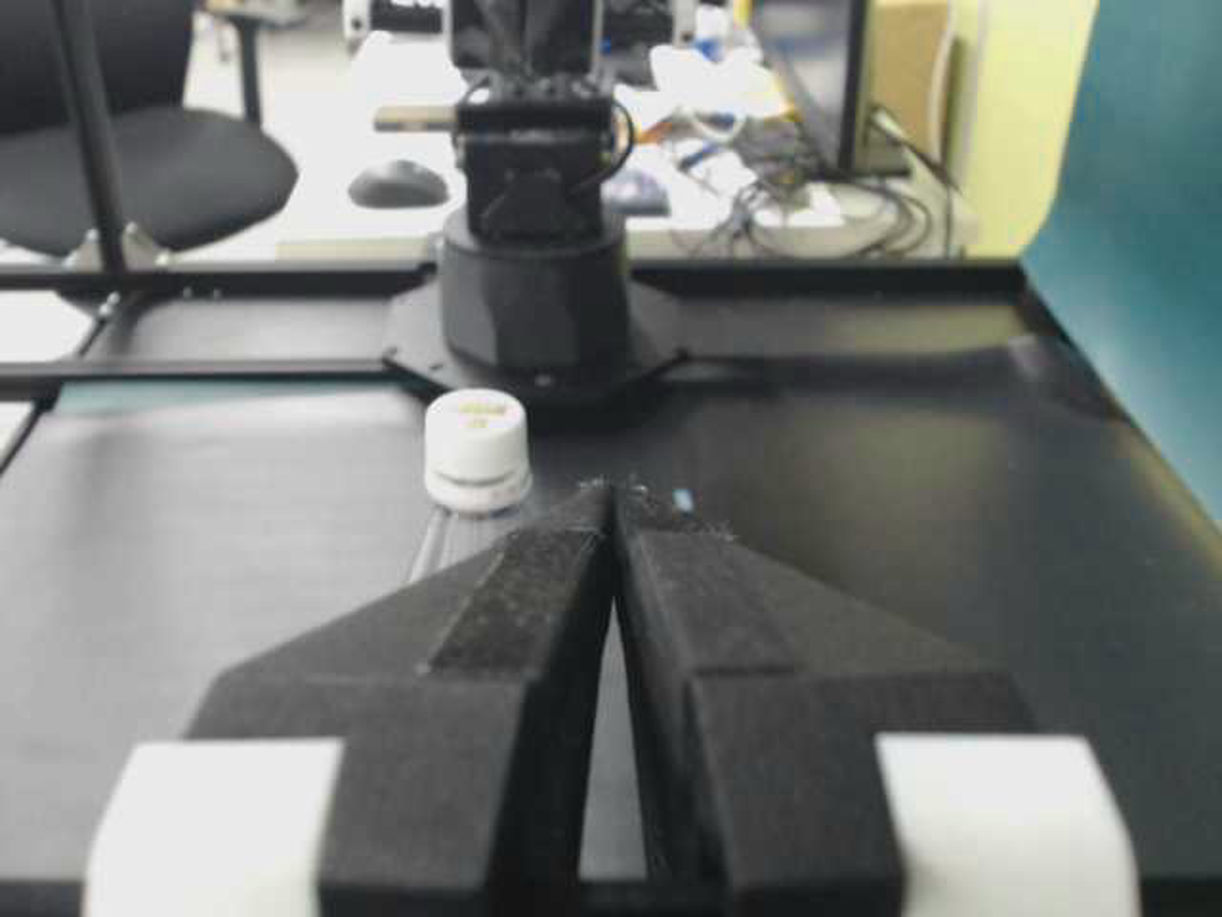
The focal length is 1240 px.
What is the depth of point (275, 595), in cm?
61.8
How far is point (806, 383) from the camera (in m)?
0.820
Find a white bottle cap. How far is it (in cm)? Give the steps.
Position in the image: (478, 459)
Opposite edges: (478, 390), (478, 512)
Apparent size = 512 - 390 = 122 px
Actual size: about 3.8 cm
Distance from the camera = focal length * actual size / apparent size = 1240 * 3.8 / 122 = 38.6 cm
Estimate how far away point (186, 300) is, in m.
0.950
